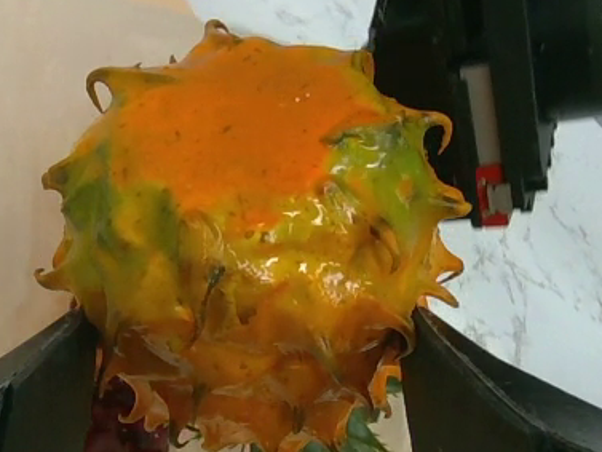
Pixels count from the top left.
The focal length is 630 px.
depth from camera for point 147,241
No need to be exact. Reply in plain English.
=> 5 inches or so.
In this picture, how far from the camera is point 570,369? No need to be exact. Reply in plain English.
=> It's about 19 inches away.
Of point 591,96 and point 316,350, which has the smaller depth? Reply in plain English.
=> It's point 316,350.
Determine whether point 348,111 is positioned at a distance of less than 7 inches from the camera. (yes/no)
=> Yes
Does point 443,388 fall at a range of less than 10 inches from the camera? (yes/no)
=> Yes
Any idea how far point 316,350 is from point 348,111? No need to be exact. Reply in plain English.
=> roughly 2 inches
